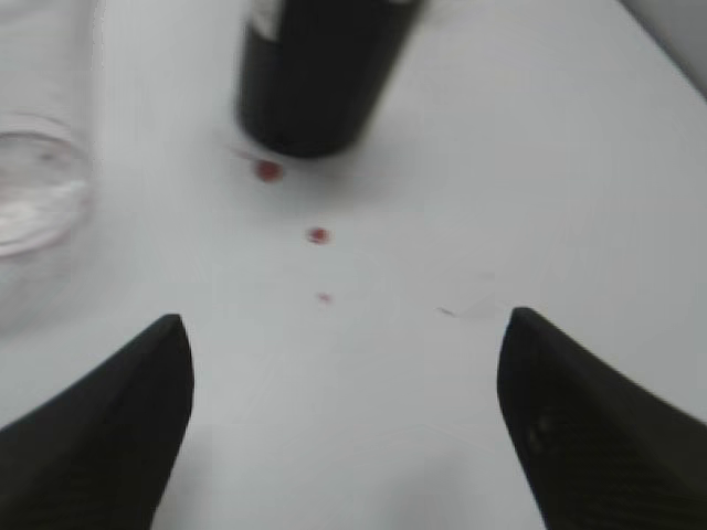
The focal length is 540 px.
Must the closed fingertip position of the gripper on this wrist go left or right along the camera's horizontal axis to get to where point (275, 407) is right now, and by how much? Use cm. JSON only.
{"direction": "left", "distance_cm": 2.1}

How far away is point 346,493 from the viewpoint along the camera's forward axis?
0.144 m

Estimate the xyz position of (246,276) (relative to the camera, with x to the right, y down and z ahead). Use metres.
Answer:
(-0.034, 0.010, 0.170)

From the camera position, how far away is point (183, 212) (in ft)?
0.582

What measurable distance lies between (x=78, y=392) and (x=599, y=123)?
0.759 feet

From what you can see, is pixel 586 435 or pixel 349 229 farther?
pixel 349 229

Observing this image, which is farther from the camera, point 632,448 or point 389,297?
point 389,297

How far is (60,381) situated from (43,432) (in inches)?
3.05

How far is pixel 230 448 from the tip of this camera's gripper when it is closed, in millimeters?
48

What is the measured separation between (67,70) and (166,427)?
0.152 metres

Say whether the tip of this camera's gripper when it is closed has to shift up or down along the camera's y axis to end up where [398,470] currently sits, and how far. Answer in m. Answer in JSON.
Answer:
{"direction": "down", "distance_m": 0.036}

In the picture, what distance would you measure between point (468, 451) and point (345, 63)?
117mm

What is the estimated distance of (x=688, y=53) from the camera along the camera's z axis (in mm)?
288

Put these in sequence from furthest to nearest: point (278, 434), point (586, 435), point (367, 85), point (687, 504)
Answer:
point (367, 85) > point (278, 434) > point (586, 435) > point (687, 504)

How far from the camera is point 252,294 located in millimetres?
167

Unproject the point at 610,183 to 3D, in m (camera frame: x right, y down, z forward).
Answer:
(0.104, -0.025, 0.223)

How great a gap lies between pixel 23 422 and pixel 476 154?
181 mm

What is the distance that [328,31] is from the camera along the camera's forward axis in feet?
0.488

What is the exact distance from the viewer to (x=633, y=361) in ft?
0.593

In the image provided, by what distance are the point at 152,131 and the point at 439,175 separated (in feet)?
0.346

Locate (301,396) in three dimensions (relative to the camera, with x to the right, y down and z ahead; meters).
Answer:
(-0.016, 0.043, 0.154)

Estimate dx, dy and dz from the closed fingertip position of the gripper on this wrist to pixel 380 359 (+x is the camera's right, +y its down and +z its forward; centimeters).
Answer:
(0.9, 0.9, 4.3)

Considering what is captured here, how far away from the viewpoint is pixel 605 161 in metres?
0.229

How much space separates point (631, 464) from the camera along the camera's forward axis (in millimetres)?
75

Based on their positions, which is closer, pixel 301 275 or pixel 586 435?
pixel 586 435

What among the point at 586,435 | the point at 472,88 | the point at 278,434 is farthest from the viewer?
the point at 472,88

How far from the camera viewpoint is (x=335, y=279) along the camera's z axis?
0.576ft
